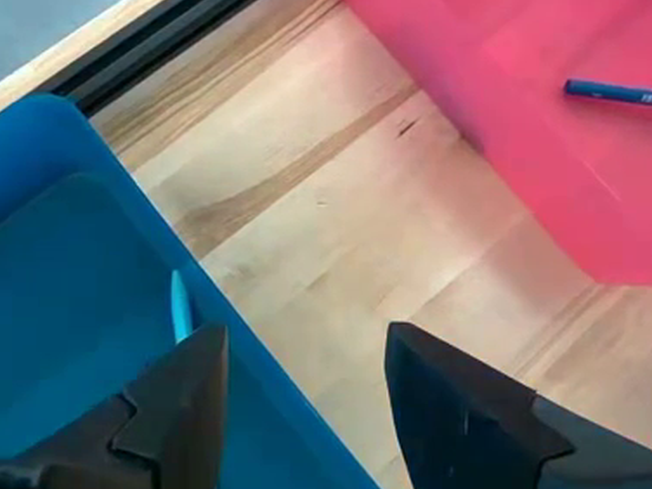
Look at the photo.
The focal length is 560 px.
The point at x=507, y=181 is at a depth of 31.1 centimeters.
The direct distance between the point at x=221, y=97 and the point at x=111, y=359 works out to 14.7 centimeters.
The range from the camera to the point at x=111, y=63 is 27.6 centimeters.
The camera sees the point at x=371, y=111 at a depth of 31.0 centimeters.
